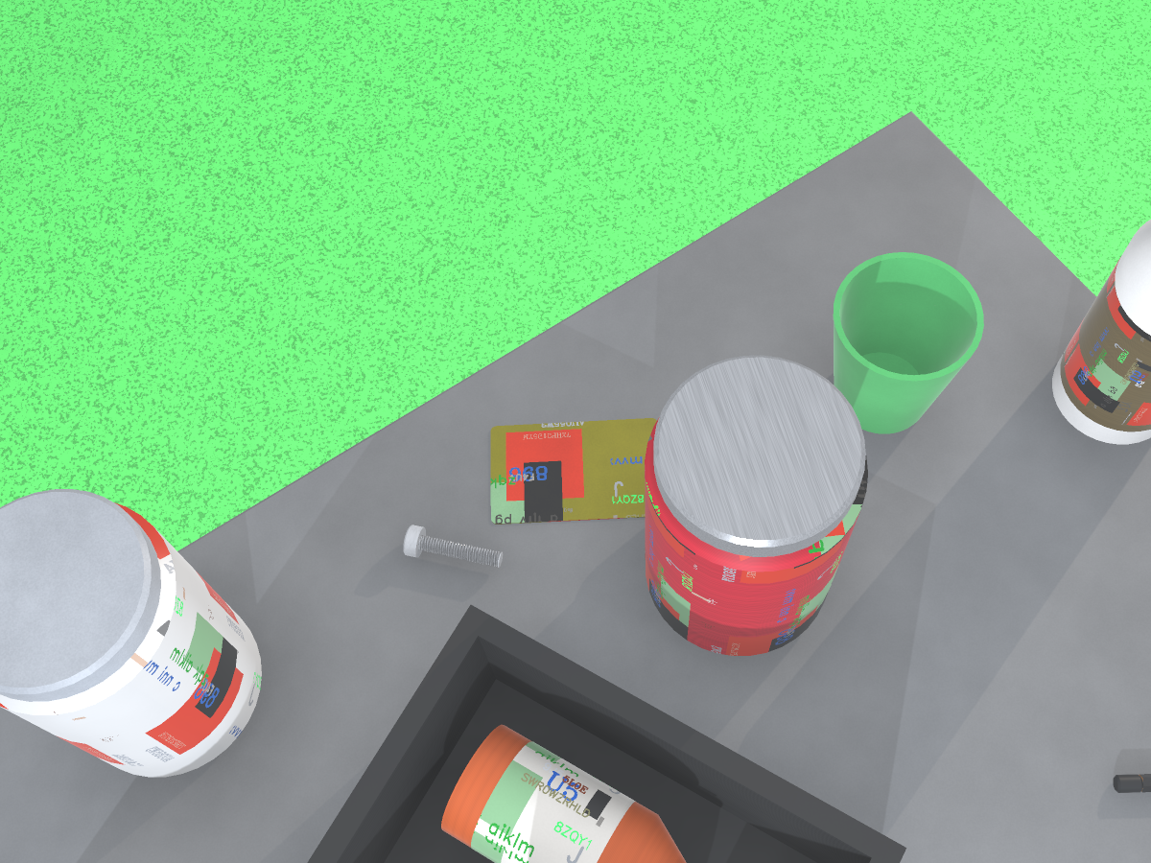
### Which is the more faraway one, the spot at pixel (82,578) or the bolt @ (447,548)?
Comparing the spot at pixel (82,578) with the bolt @ (447,548), the object at greater depth is the bolt @ (447,548).

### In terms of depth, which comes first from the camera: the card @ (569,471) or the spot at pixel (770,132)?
The card @ (569,471) and the spot at pixel (770,132) differ in depth, and the closer of them is the card @ (569,471).

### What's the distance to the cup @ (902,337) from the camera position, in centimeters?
The distance from the camera to the cup @ (902,337) is 66.4 cm.

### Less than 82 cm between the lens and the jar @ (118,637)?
Yes.

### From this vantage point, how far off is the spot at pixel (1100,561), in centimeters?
From the viewpoint of this photo, the spot at pixel (1100,561) is 62.9 cm away.

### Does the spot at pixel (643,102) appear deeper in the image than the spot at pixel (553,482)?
Yes.

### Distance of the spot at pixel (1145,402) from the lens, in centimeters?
From where the picture was taken, the spot at pixel (1145,402) is about 61.2 cm away.

